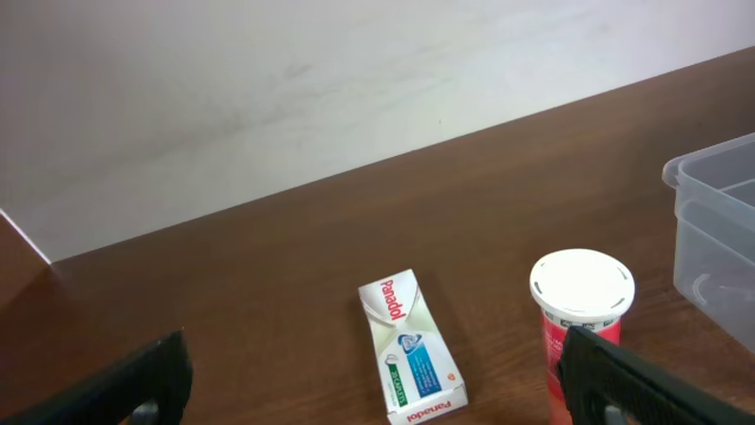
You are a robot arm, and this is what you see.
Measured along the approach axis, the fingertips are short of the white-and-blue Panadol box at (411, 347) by 129 millimetres.
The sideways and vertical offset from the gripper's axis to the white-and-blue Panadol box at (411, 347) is 23 millimetres right and 131 millimetres down.
